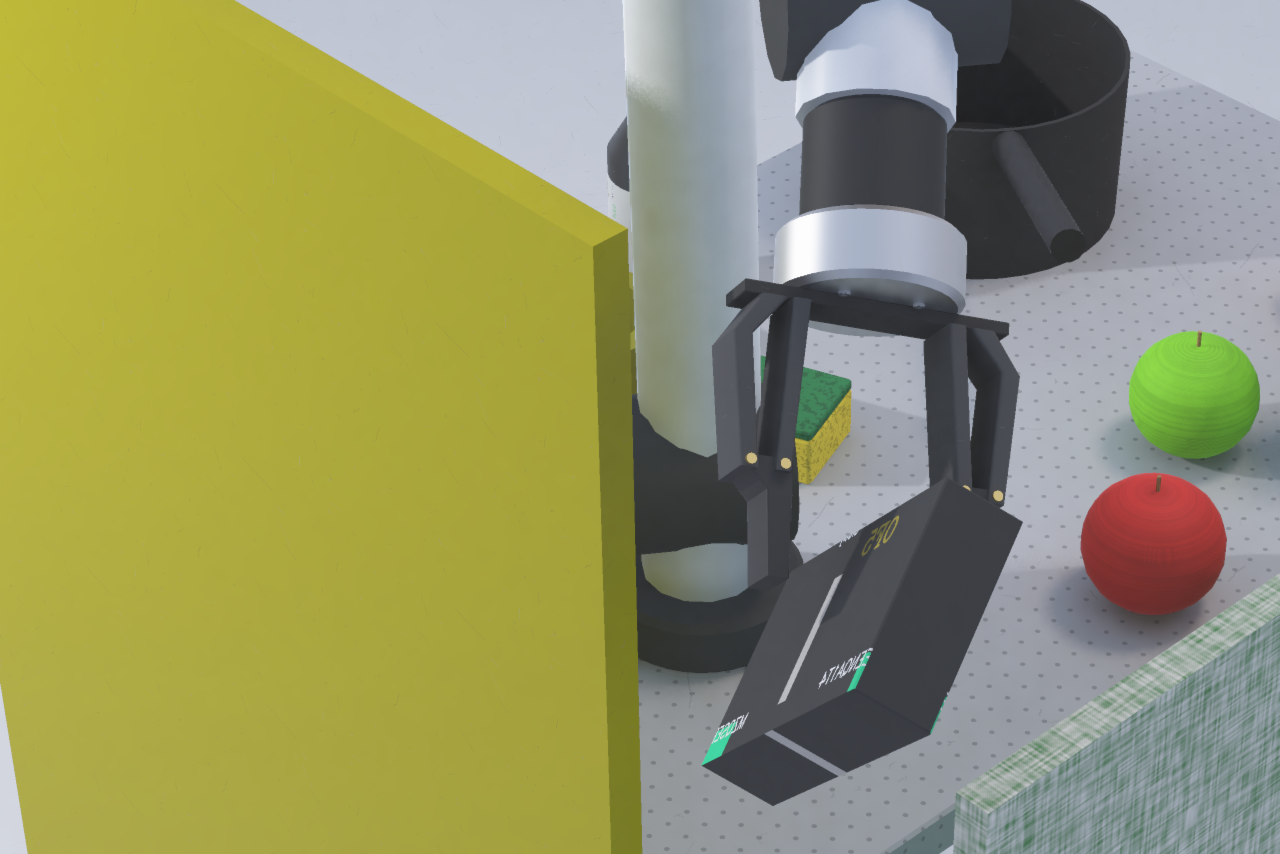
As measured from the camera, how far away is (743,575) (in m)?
2.028

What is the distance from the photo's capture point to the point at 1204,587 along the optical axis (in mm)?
2036

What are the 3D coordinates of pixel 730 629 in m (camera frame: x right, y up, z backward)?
(0.051, -0.114, -2.011)

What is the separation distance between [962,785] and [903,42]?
56.3cm

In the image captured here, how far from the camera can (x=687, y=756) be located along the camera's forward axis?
1.974 meters

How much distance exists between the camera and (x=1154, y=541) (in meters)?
2.017

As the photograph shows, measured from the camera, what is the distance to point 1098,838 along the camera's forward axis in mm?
1702

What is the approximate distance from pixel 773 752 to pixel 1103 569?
59.6 cm

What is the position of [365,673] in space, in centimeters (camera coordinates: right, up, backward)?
(-14.0, -12.5, -182.5)

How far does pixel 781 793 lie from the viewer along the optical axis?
1518 mm

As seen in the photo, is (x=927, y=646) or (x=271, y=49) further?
(x=271, y=49)

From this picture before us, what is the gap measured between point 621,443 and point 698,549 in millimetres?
432

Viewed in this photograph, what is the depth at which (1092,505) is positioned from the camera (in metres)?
2.058

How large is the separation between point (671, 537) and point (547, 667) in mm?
313

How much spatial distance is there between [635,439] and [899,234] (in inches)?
19.78

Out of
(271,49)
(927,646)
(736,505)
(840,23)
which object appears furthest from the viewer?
(736,505)

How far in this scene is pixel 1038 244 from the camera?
233.9 cm

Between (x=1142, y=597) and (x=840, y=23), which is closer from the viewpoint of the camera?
(x=840, y=23)

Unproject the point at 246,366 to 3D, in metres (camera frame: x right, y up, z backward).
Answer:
(-0.196, 0.030, -1.783)

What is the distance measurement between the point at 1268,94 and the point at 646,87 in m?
2.165

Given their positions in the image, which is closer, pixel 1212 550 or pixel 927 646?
pixel 927 646

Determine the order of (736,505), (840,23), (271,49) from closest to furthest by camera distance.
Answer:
(840,23) → (271,49) → (736,505)

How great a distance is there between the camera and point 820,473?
7.154 ft
